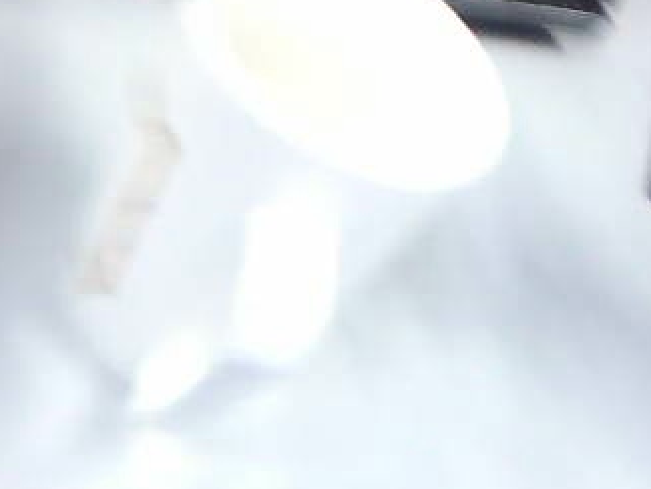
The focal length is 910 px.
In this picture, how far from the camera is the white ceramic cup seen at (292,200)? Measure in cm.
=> That's 19.3 cm.
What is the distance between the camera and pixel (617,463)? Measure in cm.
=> Roughly 35.2 cm from the viewpoint.
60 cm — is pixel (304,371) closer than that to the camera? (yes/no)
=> Yes.
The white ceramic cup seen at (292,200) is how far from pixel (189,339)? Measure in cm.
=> approx 5.7 cm
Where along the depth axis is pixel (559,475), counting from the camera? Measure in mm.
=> I'd say 335 mm.
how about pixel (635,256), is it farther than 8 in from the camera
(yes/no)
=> Yes.
